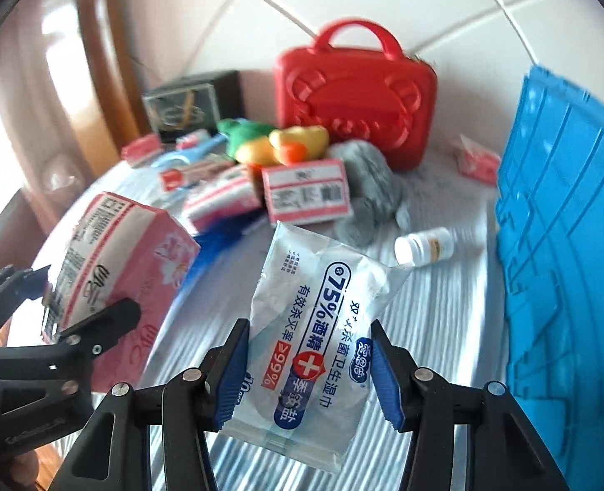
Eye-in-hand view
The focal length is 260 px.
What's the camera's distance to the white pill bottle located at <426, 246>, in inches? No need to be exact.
12 inches
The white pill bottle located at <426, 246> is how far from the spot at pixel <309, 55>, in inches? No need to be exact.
14 inches
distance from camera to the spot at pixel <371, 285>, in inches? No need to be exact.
4 inches
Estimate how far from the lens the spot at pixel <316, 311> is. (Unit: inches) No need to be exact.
4 inches
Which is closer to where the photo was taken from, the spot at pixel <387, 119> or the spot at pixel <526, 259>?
The spot at pixel <526, 259>
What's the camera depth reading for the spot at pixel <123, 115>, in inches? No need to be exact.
25 inches
